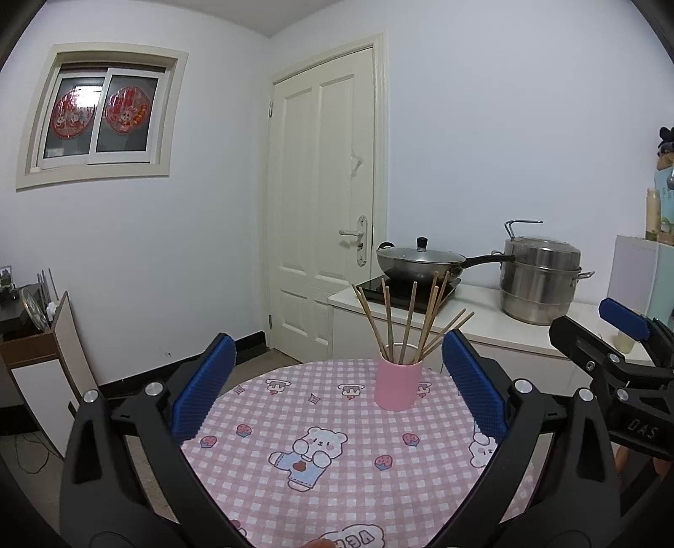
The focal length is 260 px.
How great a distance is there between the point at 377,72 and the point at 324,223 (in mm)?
898

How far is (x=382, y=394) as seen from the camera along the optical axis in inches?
16.55

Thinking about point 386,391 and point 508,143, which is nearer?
point 386,391

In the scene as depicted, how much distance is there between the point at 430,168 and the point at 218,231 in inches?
51.73

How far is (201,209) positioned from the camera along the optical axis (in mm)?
1450

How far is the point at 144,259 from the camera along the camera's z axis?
3.875 ft

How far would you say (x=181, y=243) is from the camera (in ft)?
4.497

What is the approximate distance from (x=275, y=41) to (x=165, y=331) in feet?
7.496

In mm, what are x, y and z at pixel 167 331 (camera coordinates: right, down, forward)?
(-1071, 443, 1324)

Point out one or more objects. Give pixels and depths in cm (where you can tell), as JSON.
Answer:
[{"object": "closed door", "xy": [324, 210], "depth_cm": 144.0}, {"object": "pink checked cloth", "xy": [295, 404], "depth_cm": 42.8}, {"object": "low shelf", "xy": [38, 350]}, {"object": "pink cup", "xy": [397, 385], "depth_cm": 40.1}]

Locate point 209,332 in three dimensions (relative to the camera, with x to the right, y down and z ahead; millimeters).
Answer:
(-892, 499, 1579)

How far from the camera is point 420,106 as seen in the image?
101.7cm

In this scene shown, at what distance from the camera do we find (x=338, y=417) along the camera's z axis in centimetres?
40.1

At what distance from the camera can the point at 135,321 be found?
1.144 meters

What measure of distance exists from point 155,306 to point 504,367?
168.5 centimetres

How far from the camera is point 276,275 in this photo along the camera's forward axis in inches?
69.42

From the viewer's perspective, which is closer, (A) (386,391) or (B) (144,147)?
(A) (386,391)

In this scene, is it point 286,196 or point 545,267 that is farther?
point 286,196
